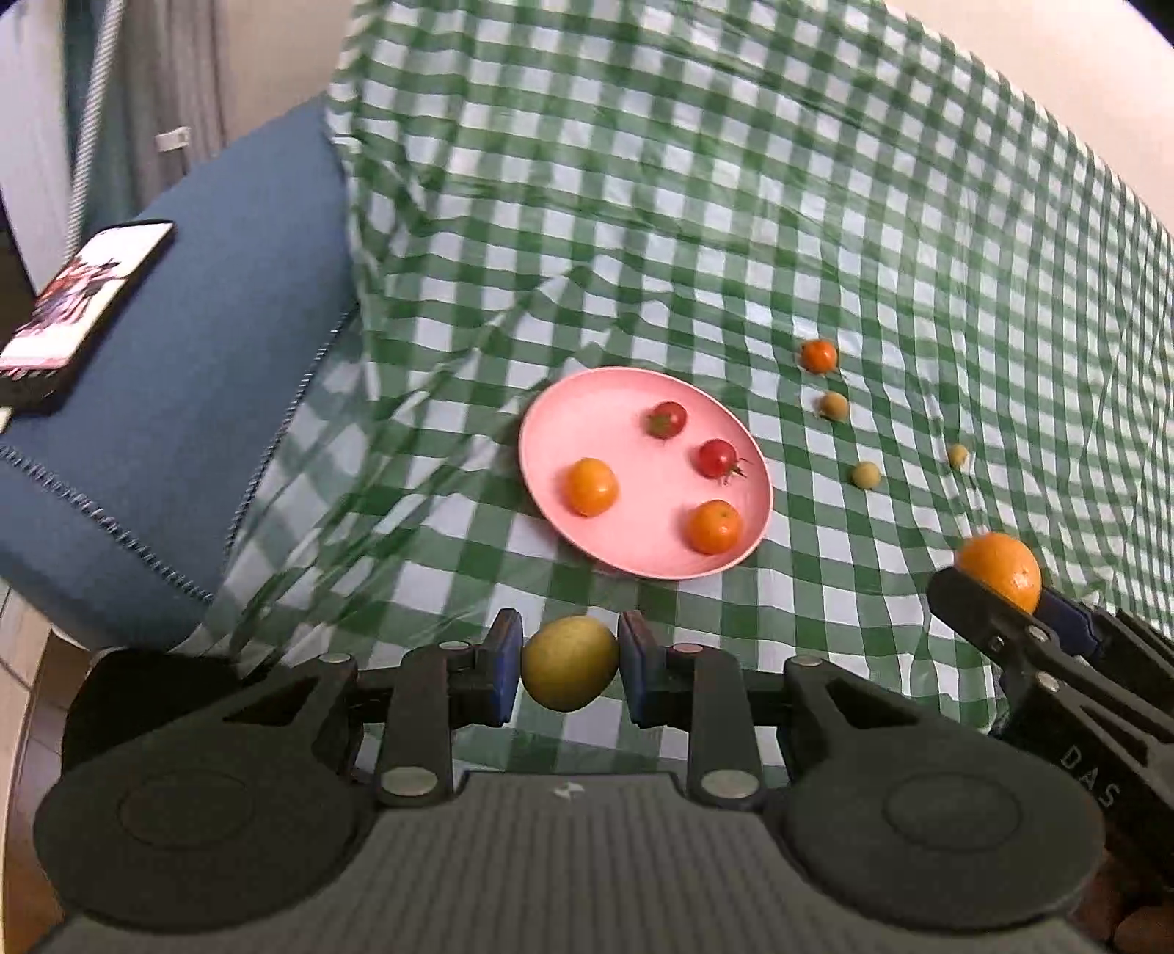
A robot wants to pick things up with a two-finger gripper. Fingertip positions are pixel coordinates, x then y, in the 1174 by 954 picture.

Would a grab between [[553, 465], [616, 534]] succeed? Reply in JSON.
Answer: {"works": true}

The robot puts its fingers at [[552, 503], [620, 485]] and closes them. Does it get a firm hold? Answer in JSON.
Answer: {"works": true}

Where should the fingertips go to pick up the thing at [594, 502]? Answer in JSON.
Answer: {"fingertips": [[550, 482], [627, 511]]}

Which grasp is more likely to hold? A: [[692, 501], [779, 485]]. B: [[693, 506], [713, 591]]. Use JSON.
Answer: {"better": "B", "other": "slips"}

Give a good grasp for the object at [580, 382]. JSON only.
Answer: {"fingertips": [[684, 506], [751, 574]]}

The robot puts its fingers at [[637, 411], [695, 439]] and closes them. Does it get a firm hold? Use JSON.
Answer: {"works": true}

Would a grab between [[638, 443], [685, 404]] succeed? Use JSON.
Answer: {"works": false, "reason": "blocked"}

